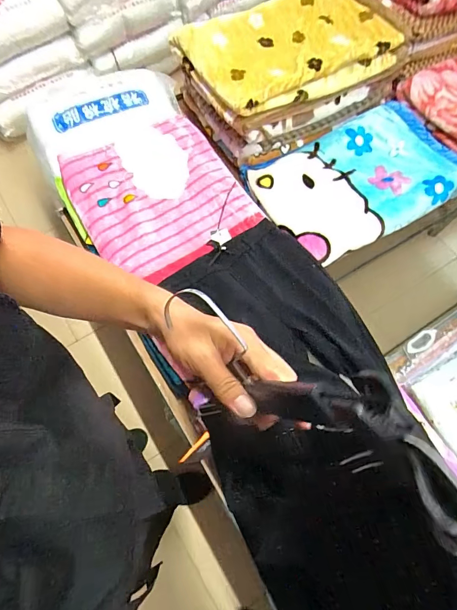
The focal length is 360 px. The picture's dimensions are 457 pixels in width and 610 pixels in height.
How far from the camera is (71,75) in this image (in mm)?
1822

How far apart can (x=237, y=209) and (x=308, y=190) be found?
0.932 feet

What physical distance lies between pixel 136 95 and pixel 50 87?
795 millimetres

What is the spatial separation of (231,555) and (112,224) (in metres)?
1.23

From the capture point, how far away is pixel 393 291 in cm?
183.5

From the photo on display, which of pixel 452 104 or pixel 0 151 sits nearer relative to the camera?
pixel 452 104

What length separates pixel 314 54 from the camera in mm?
1194

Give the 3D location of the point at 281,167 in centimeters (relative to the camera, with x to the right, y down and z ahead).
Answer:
(17.9, -47.3, 126.5)

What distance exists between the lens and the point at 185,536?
4.310ft

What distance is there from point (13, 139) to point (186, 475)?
193.4 cm

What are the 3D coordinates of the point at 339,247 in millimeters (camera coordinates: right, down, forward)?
(354, -184, 1185)

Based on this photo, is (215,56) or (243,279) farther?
(215,56)

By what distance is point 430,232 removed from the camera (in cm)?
175.9

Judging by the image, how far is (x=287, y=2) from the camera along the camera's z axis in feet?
4.18

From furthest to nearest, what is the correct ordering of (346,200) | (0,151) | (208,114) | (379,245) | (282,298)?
1. (0,151)
2. (379,245)
3. (208,114)
4. (346,200)
5. (282,298)

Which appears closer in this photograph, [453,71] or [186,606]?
[186,606]

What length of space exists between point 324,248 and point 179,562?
123.2 cm

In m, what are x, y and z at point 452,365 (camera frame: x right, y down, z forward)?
(0.593, 0.165, 0.996)

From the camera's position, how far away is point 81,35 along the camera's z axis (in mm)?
1871

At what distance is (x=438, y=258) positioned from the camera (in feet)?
6.09

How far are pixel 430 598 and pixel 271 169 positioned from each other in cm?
116.4

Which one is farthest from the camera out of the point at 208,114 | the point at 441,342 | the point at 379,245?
the point at 379,245

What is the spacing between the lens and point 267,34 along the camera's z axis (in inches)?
50.62
